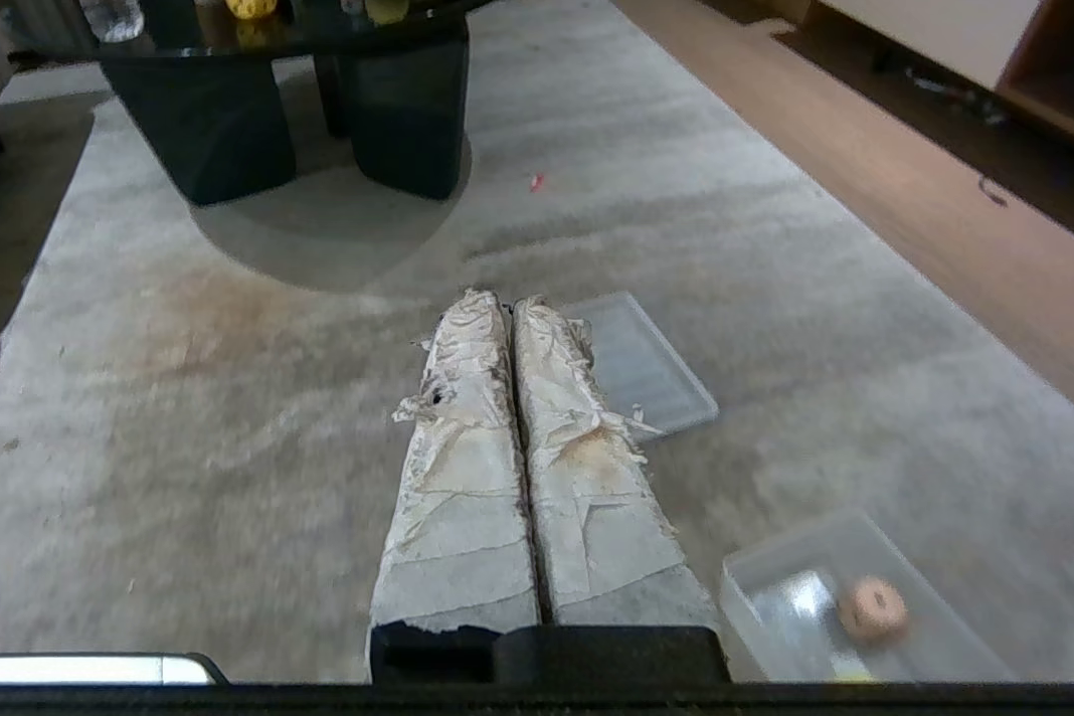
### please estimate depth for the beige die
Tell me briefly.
The beige die sits about 0.646 m away.

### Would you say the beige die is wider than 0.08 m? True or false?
False.

